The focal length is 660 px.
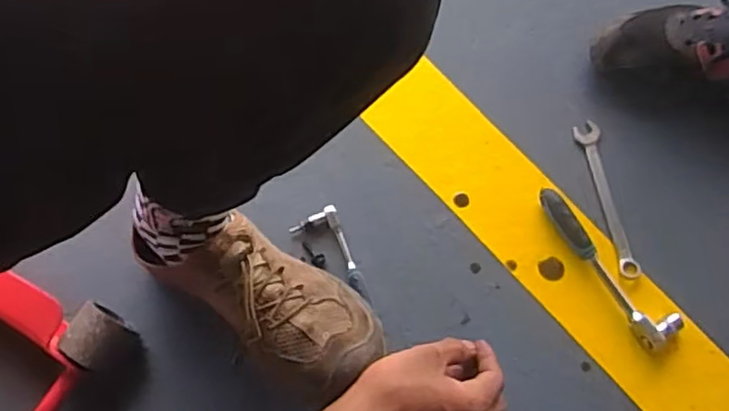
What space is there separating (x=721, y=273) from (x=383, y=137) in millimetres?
370

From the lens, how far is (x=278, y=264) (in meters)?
0.59

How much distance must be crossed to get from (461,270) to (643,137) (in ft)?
0.80

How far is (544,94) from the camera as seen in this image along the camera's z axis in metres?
0.73

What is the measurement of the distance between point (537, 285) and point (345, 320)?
220mm

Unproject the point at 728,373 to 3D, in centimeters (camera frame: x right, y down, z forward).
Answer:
(35.0, 16.1, 63.6)

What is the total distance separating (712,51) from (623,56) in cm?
8.2

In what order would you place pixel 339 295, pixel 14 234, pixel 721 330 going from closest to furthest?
pixel 14 234 → pixel 339 295 → pixel 721 330

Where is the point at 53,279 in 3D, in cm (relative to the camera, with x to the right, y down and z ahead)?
(-31.4, 7.4, 66.7)

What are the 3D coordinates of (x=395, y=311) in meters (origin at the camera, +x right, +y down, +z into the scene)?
(0.031, 0.107, 0.666)

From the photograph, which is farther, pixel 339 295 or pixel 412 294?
pixel 412 294

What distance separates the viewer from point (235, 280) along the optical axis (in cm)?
56.5

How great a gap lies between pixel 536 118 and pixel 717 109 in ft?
0.58

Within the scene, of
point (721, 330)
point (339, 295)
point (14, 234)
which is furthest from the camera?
point (721, 330)

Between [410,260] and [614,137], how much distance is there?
26.1 centimetres

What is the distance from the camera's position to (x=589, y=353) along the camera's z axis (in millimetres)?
649

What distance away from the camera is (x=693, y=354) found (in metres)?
0.65

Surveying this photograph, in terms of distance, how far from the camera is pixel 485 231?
691 millimetres

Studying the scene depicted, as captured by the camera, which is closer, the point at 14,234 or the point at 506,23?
the point at 14,234

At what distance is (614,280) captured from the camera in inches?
25.91

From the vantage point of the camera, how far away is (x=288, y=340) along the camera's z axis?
1.823 feet

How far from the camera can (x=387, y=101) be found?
0.72 meters

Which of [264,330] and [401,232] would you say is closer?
[264,330]
